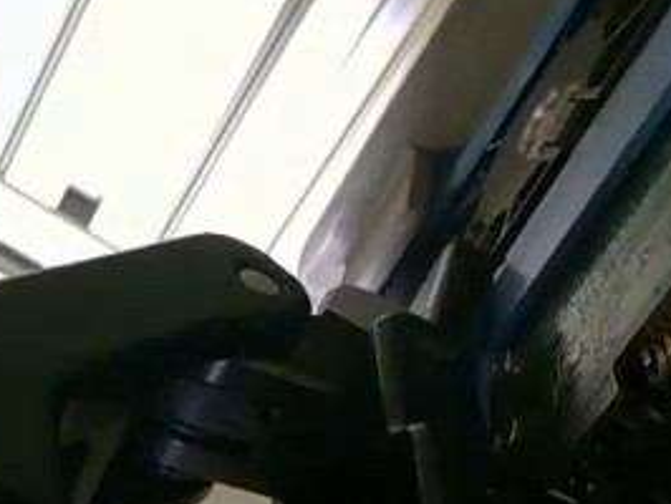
viewer distance to the surface at <44, 250>	26.4 cm
the surface at <122, 452> → the surface at <44, 250> length	17.1 cm
the surface at <127, 134> z distance from camera	24.8 cm
range the surface at <180, 361> to the surface at <488, 384>	4.4 cm
distance between the surface at <336, 369> and the surface at <498, 351>	2.7 cm
camera range to the surface at <180, 361>	9.9 cm
the surface at <122, 452> depth (from camera)	10.2 cm
